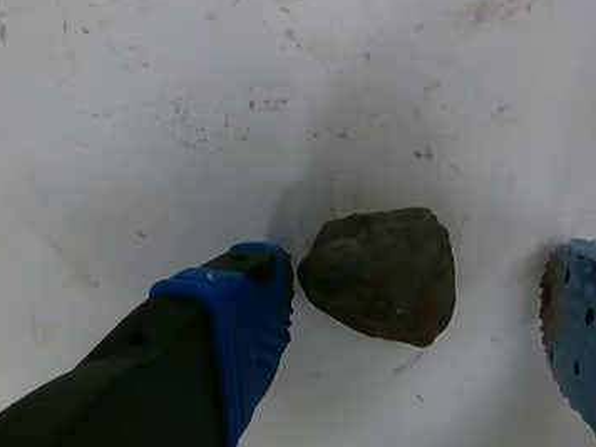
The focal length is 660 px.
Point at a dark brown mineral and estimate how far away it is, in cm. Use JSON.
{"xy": [377, 270], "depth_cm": 9.7}
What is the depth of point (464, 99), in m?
0.104
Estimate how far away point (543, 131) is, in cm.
10.6
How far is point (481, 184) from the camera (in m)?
0.111
